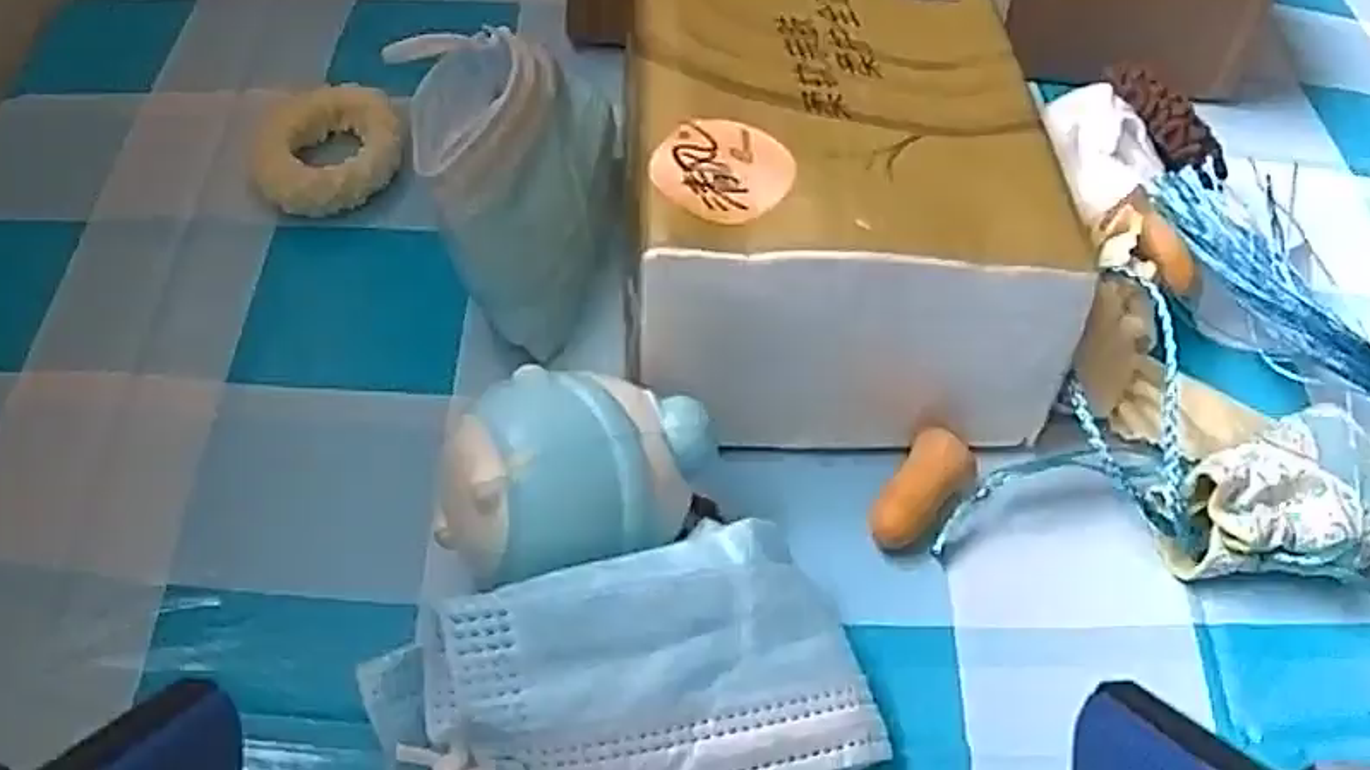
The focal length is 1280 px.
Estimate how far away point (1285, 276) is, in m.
0.30
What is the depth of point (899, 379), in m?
0.27
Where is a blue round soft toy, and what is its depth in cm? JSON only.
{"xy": [564, 470], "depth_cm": 23.2}
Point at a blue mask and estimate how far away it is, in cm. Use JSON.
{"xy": [631, 695], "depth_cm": 21.5}
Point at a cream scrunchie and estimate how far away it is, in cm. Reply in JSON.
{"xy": [316, 115], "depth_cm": 34.6}
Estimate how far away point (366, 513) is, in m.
0.27
